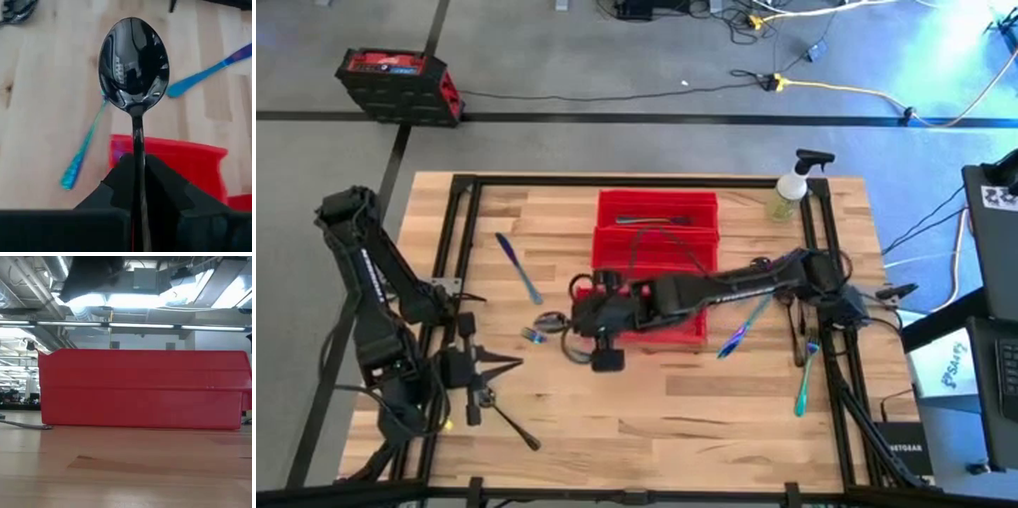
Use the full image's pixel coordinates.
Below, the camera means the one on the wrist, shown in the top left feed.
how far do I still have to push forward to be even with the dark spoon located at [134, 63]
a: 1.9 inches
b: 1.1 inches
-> b
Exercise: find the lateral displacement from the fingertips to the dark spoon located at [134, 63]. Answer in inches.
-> 0.1 inches left
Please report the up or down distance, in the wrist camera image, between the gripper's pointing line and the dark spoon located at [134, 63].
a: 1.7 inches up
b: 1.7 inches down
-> a
